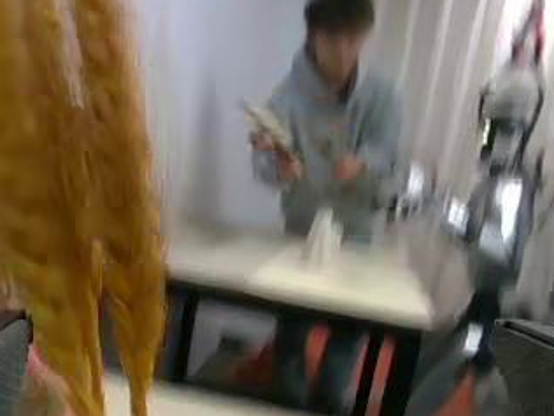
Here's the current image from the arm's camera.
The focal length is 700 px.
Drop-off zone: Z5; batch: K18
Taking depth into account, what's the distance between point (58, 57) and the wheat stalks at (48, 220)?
3.0 cm.
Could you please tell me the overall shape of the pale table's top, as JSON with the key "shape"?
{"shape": "rectangular"}
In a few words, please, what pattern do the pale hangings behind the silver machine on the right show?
Vertical folds
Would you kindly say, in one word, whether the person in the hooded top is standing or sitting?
Standing
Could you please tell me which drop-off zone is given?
The drop-off zone is Z5.
